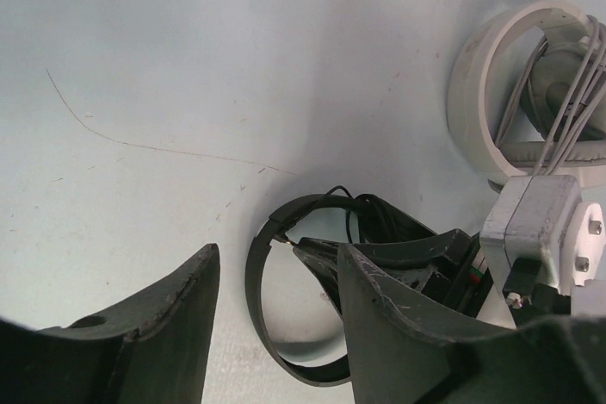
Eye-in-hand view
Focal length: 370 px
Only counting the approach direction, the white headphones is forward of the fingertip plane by 8.5 in.
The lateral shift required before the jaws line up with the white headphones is 10.5 in to the right.
